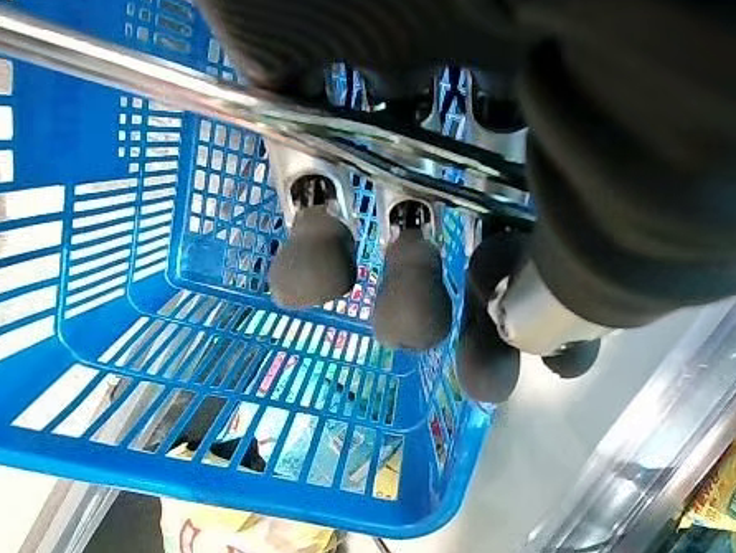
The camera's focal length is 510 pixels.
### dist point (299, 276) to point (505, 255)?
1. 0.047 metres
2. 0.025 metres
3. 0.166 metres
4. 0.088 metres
1

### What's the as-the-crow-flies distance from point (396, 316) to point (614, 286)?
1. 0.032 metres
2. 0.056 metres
2

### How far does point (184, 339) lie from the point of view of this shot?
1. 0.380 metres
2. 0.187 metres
1

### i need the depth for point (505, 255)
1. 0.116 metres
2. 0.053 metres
1

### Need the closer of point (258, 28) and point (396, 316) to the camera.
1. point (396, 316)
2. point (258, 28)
2

